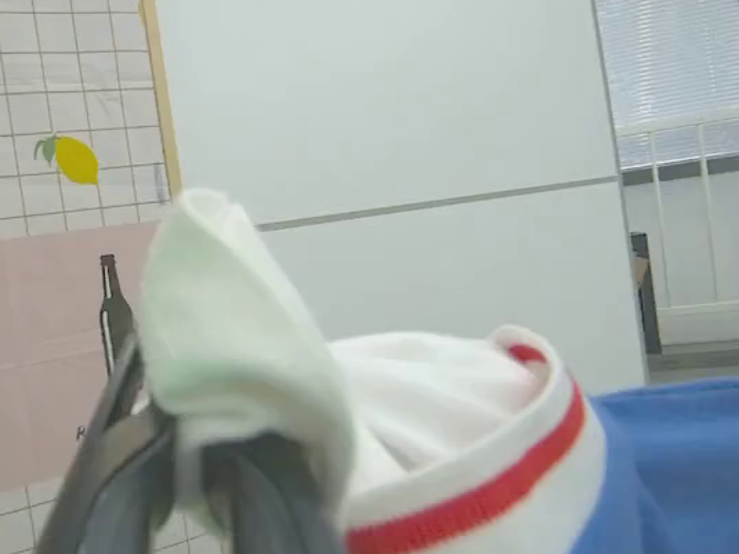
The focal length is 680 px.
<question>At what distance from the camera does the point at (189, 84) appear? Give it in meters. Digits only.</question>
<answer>0.613</answer>
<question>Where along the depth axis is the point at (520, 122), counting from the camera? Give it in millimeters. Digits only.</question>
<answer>828</answer>
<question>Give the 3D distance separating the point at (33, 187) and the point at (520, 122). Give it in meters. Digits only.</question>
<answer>0.542</answer>
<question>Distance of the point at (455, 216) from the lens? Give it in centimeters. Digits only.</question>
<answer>77.1</answer>
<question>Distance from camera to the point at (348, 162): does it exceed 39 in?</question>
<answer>No.</answer>
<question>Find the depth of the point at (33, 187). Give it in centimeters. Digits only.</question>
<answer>52.5</answer>
